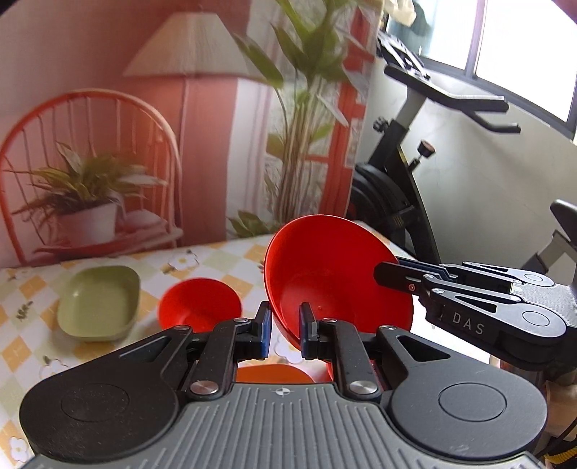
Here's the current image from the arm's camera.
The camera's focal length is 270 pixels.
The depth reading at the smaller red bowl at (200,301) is forty centimetres.
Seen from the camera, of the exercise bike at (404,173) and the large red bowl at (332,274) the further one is the exercise bike.
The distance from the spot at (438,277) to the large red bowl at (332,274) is nine centimetres.
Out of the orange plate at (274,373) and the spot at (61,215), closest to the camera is the orange plate at (274,373).
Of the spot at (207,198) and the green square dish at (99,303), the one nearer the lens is the green square dish at (99,303).
